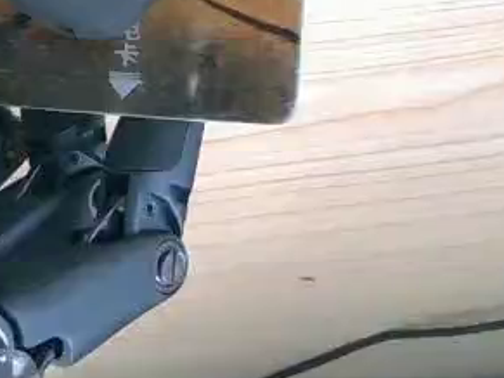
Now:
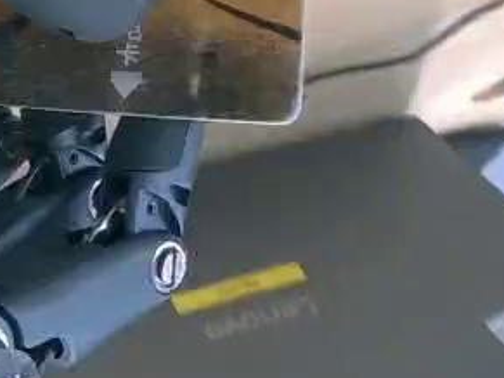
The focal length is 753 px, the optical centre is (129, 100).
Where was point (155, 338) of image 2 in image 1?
out of view
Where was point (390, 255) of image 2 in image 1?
out of view
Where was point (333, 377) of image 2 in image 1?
out of view
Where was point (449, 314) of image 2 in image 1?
out of view
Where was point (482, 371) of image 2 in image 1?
out of view
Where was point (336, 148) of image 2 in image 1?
out of view
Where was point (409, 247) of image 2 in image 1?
out of view
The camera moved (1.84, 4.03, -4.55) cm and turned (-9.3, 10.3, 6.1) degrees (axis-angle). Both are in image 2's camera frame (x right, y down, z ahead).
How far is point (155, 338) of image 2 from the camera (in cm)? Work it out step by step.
In image 1: out of view, so can't triangulate
Estimated depth ≈ 37.3 cm
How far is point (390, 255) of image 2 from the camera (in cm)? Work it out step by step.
In image 1: out of view, so can't triangulate
Estimated depth ≈ 40.7 cm
